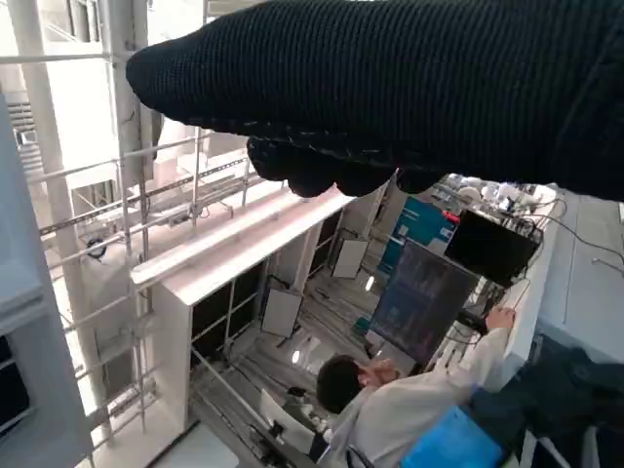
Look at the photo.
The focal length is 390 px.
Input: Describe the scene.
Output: The view is tilted, showing an indoor workspace with a person in a pale top at a cluttered desk with dark screens and cables. White frames and bright panels fill the left side. A black, ribbed, finger-like shape covers much of the top.
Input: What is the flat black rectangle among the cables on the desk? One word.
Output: Monitor
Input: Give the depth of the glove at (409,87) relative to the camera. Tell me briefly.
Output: Somewhere near 2.4 inches.
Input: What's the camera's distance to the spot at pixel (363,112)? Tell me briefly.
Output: That's 2.6 inches.
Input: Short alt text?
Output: Tilted view of a busy indoor workspace
